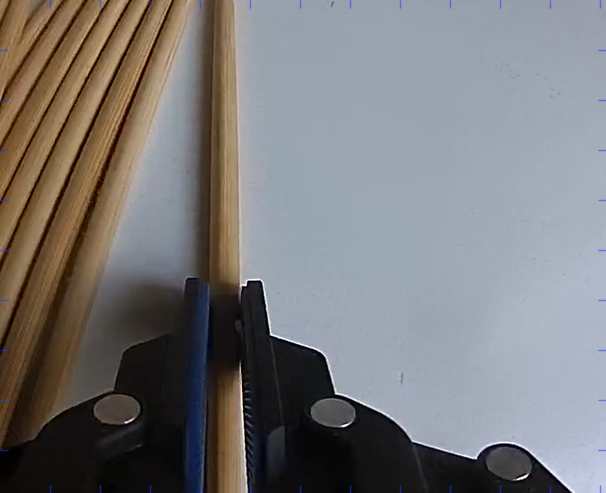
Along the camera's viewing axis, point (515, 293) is 149 millimetres out.
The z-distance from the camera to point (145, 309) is 128 millimetres.
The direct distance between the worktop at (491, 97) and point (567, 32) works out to 63 millimetres.
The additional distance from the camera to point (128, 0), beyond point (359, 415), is 82 millimetres.
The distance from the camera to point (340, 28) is 175 millimetres.
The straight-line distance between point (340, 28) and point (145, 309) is 110 millimetres.
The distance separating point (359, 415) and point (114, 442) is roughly 34 millimetres.
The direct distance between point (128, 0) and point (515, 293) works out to 146 millimetres.
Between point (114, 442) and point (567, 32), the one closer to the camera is point (114, 442).
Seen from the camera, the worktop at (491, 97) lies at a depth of 175 millimetres.
